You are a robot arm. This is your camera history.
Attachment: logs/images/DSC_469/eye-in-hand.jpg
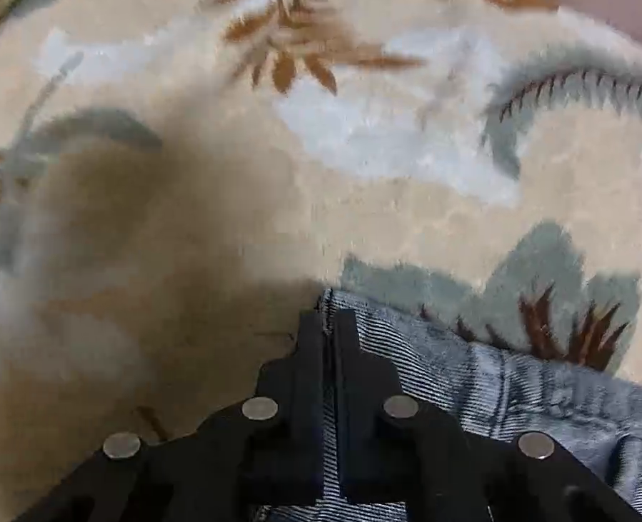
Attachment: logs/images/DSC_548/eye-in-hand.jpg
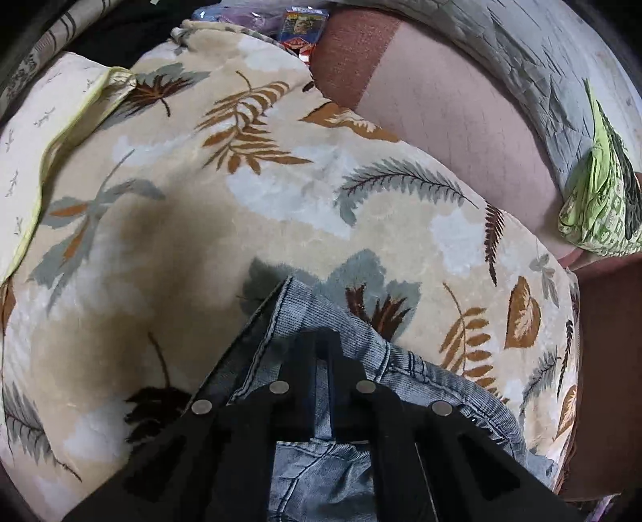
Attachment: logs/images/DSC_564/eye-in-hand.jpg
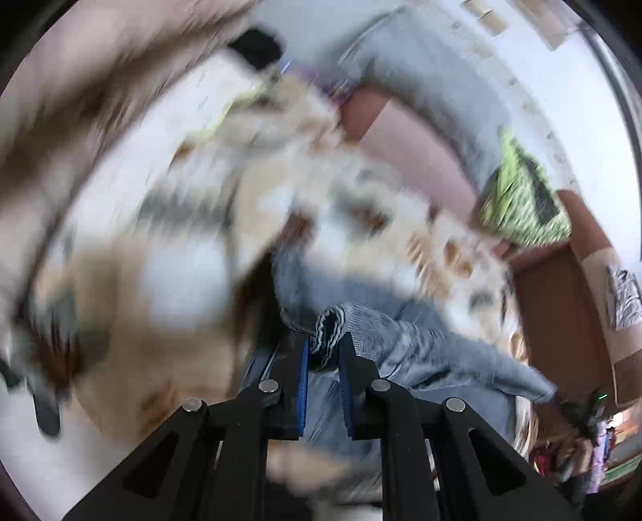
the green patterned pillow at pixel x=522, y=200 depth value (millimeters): 568
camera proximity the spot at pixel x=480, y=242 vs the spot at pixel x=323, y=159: spot at pixel x=323, y=159
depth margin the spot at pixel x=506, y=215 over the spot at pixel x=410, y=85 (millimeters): 139
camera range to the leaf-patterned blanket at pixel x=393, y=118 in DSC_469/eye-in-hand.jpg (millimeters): 171
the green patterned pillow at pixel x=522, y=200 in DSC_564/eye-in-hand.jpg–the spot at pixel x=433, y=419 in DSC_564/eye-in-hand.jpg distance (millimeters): 836
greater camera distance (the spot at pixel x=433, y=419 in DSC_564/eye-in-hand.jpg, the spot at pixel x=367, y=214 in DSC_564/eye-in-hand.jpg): spot at pixel x=367, y=214 in DSC_564/eye-in-hand.jpg
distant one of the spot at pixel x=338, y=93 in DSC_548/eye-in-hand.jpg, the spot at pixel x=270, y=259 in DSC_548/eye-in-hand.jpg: spot at pixel x=338, y=93 in DSC_548/eye-in-hand.jpg
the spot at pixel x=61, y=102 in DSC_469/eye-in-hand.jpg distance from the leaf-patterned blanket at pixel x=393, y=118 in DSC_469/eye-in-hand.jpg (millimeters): 143
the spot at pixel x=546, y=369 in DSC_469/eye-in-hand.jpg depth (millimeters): 137
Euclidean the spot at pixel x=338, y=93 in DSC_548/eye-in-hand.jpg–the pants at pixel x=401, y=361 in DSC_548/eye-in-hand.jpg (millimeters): 339
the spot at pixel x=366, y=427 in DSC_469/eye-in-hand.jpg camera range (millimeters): 80
